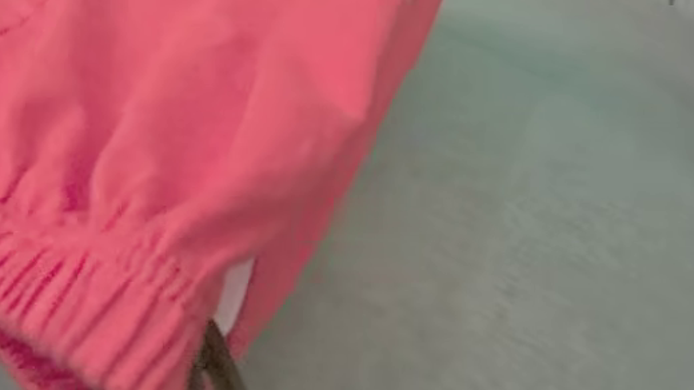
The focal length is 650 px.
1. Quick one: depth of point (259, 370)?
148 mm
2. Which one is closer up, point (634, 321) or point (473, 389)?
point (473, 389)
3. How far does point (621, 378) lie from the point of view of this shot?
199 mm
